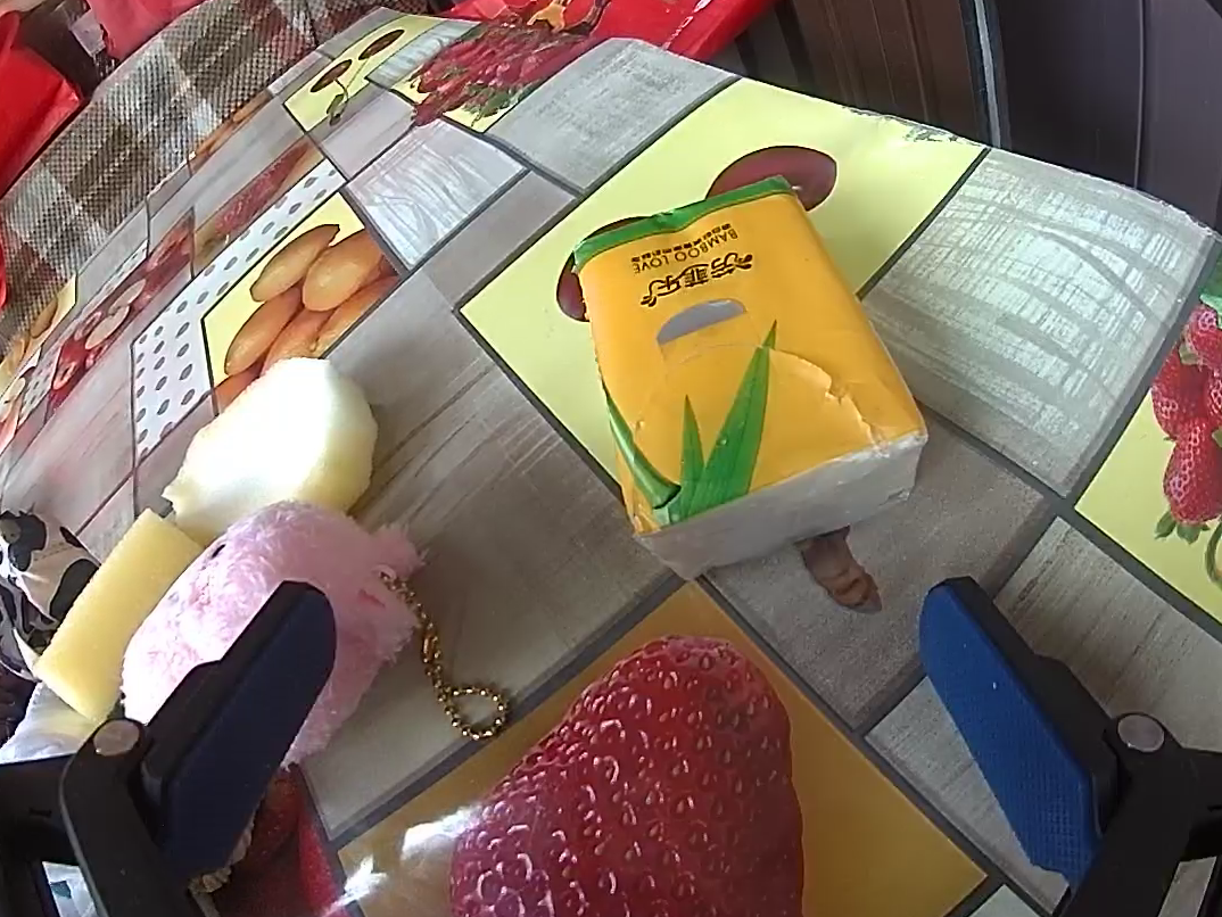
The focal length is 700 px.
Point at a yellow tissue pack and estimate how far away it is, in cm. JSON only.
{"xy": [762, 415], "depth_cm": 11.1}
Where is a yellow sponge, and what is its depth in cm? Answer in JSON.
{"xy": [80, 662], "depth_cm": 12.2}
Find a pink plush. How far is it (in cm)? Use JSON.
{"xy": [282, 544], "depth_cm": 12.3}
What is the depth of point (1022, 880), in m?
0.075
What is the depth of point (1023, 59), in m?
0.352
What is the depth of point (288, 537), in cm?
12.4
